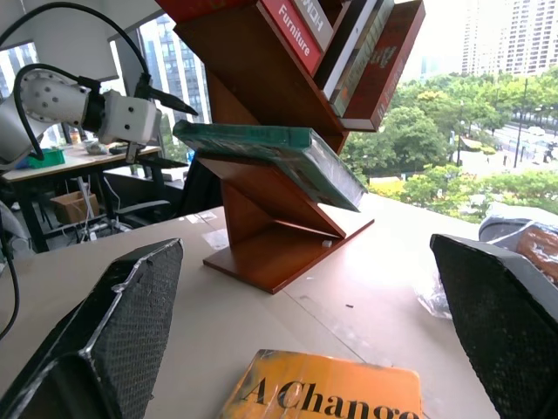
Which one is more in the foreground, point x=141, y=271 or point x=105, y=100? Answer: point x=141, y=271
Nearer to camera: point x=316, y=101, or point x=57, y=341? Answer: point x=57, y=341
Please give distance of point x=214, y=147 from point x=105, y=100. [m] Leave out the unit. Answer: 0.14
